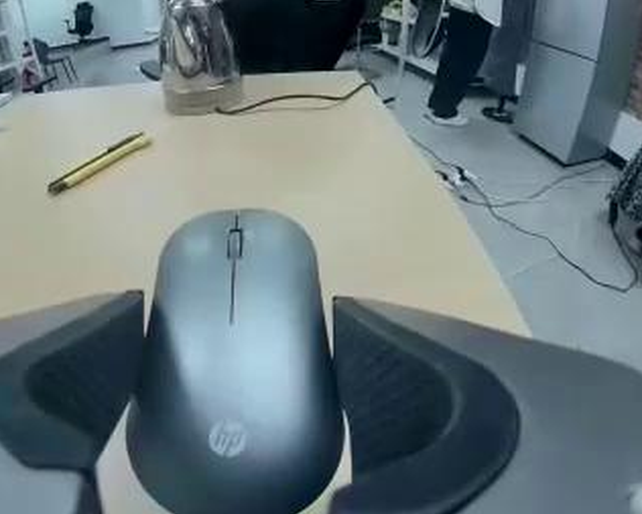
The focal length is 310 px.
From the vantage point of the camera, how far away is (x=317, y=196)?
31.4cm

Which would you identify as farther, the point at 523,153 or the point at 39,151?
the point at 523,153

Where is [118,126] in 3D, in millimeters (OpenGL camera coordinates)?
(-338, 203, -410)

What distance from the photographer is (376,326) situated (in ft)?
0.29

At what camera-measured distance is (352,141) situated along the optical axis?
399mm

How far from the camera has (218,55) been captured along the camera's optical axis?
0.40 metres

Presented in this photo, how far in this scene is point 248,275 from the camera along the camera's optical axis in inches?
4.07

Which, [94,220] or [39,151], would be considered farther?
[39,151]

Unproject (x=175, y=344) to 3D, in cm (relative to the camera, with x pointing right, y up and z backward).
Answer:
(-4.2, -2.9, -9.1)

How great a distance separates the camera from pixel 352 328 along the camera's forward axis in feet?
0.32

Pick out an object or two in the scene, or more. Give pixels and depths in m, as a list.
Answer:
- grey computer mouse (232, 360): 0.091 m

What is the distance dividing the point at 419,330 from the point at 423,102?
2.83 meters

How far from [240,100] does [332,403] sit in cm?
52.4

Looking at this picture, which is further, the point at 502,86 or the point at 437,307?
the point at 502,86

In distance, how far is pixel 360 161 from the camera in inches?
14.32

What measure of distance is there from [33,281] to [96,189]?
0.461 ft

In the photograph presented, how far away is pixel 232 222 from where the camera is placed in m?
0.11

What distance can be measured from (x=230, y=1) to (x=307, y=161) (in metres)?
0.44
